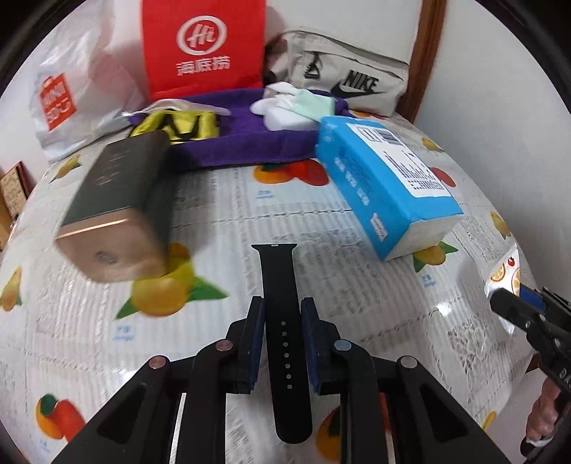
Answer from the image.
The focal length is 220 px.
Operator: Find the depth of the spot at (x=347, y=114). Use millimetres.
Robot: 294
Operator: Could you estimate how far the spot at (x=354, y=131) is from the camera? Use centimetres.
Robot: 18.7
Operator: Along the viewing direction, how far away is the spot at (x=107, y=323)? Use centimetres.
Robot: 11.7
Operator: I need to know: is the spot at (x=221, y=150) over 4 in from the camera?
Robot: Yes
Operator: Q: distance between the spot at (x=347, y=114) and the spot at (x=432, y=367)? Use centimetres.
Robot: 35.3
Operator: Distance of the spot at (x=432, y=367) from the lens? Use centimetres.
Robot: 11.9
